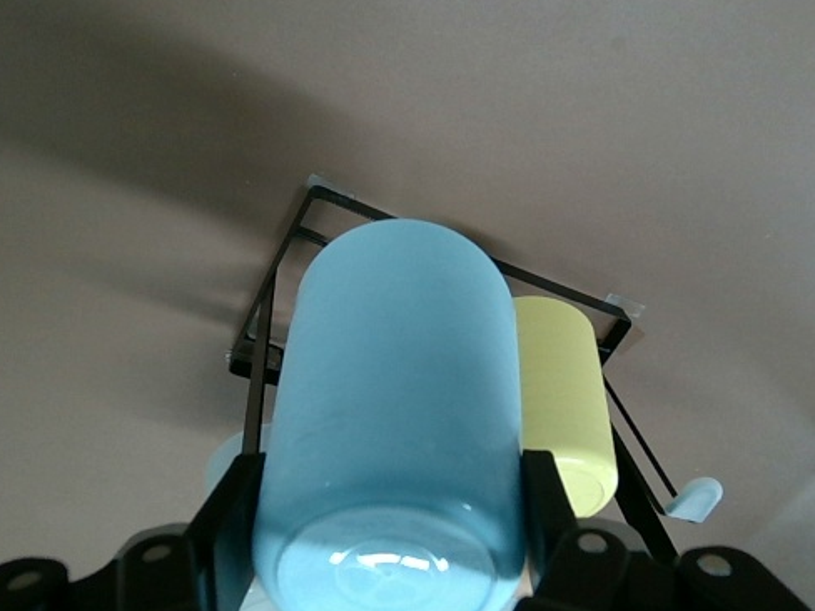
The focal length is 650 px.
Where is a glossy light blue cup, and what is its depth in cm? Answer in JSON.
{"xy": [391, 528], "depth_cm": 12.1}
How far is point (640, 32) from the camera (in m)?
0.350
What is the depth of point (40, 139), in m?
0.322
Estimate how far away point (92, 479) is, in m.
0.432
